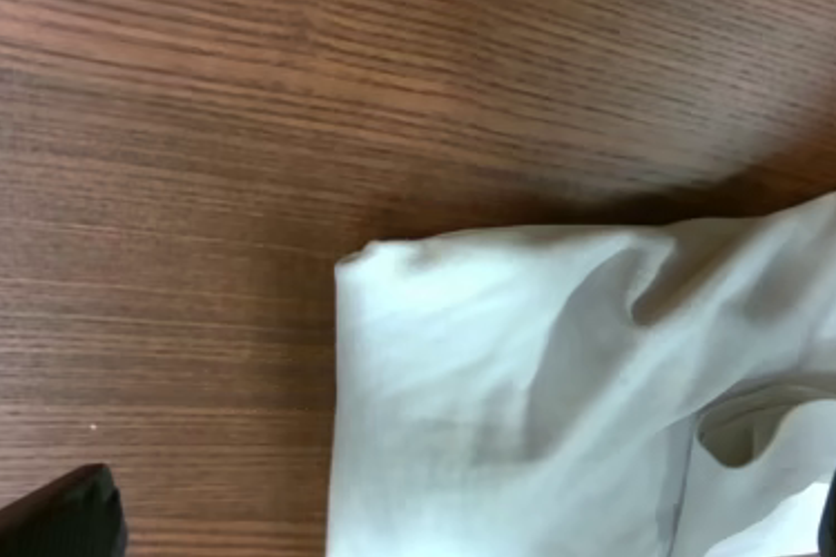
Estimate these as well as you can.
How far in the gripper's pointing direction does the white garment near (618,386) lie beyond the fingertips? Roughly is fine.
About 5 inches.
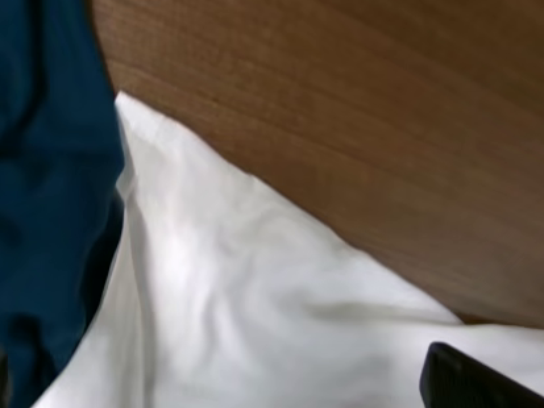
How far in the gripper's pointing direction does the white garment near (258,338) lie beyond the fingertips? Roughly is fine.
About 4 inches.
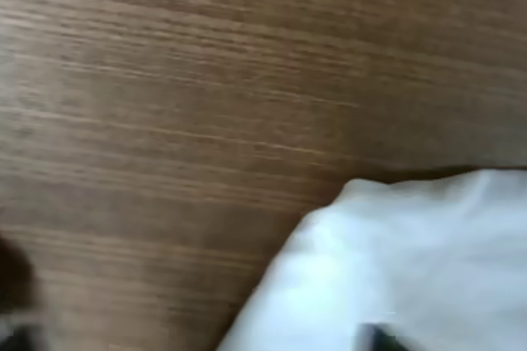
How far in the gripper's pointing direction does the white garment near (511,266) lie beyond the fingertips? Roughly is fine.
About 2 inches.
